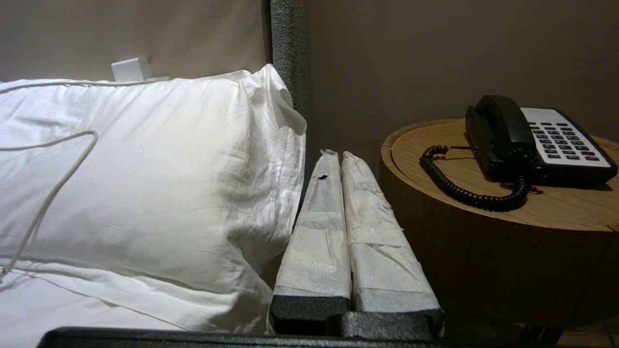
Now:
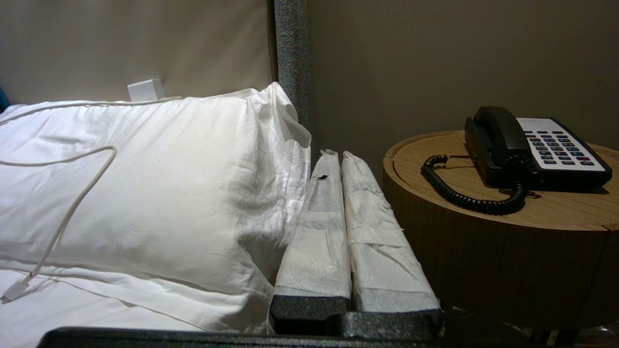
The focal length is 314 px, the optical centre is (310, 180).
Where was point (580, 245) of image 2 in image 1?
[582, 245]
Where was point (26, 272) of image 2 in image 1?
[1, 267]
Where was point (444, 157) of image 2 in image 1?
[444, 148]
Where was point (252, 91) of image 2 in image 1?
[245, 73]
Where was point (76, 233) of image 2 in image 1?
[53, 226]
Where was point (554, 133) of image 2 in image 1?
[558, 125]
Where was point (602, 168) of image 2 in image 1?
[608, 164]
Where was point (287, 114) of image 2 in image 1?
[282, 99]
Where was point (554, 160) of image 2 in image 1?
[558, 154]
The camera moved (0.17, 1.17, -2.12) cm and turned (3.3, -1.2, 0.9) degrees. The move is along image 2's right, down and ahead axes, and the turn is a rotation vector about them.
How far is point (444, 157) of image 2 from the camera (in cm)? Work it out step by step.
Same point in image 1: (444, 148)
Lens distortion: small
With the camera's turn undone = (444, 148) rotated by (-3.3, 1.2, -0.9) degrees = (451, 164)
Disparity in x = 451 - 444 = 7 px, too small to triangulate
Depth ≈ 51.8 cm
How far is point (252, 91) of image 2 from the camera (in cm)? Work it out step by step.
Same point in image 1: (245, 73)
Lens distortion: small
With the camera's turn undone = (245, 73) rotated by (-3.3, 1.2, -0.9) degrees = (251, 94)
Disparity in y = 94 - 91 = 3 px, too small to triangulate
Depth ≈ 60.4 cm
